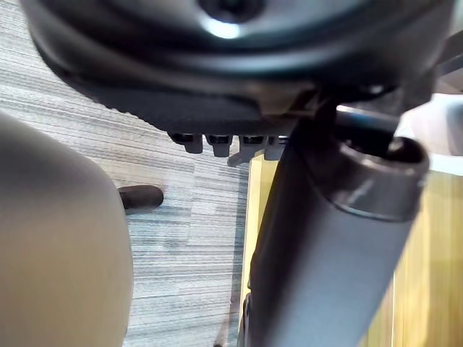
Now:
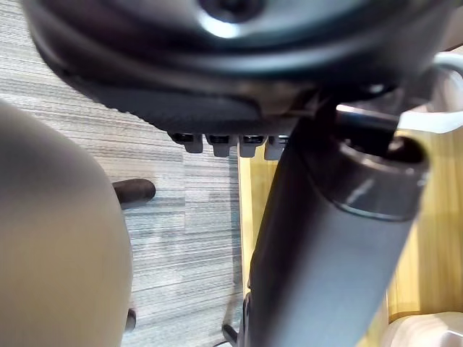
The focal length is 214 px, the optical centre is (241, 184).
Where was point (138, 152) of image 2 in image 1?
[151, 160]
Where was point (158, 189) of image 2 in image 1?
[166, 198]
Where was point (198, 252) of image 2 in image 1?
[198, 265]
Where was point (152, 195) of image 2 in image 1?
[159, 203]
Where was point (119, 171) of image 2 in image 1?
[131, 176]
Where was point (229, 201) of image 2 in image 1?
[235, 216]
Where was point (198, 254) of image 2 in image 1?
[198, 268]
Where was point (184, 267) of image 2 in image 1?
[182, 279]
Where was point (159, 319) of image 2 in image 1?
[150, 331]
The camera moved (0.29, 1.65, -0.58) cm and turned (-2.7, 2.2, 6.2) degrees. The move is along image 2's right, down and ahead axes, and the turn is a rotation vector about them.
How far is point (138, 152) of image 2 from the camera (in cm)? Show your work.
Match in image 1: (151, 160)
Lens distortion: small
Corrected for the turn = (151, 160) rotated by (2.7, -2.2, -6.2) degrees = (138, 160)
Shift in y = 160 − 152 = 8 px, too small to triangulate
Depth by eye ≈ 51.9 cm
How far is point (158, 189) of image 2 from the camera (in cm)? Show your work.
Match in image 1: (166, 198)
Lens distortion: small
Corrected for the turn = (166, 198) rotated by (2.7, -2.2, -6.2) degrees = (158, 197)
Shift in y = 197 − 189 = 8 px, too small to triangulate
Depth by eye ≈ 53.7 cm
